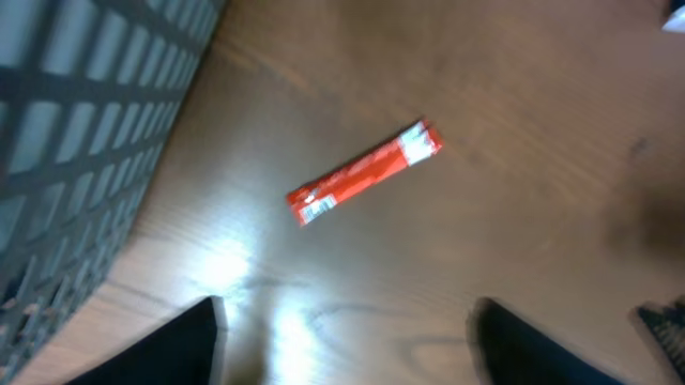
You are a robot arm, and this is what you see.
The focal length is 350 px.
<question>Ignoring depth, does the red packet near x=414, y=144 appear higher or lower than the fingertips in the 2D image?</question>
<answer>higher</answer>
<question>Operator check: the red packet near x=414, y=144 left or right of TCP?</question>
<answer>right</answer>
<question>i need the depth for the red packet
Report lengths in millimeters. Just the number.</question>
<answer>339</answer>
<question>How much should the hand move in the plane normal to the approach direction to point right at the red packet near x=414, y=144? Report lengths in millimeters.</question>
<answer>right 68, down 36</answer>
